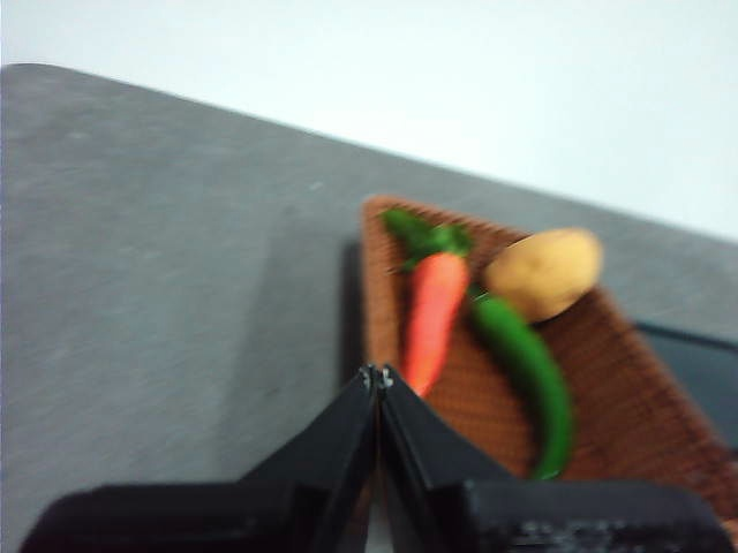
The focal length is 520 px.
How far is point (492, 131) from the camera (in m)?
0.786
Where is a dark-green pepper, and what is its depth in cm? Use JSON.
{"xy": [531, 376], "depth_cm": 34.2}
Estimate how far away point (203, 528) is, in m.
0.052
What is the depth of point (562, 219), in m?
0.752
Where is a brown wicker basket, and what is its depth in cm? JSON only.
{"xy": [646, 403], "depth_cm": 32.4}
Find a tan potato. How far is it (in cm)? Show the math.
Location: (544, 271)
Opposite edges: (525, 238), (570, 305)
Size in pixels = √((570 - 525)² + (305 - 238)²) = 81 px
Real size ≈ 6.2 cm
Depth = focal length × real size / size in pixels = 520 × 6.2 / 81 = 39.8 cm
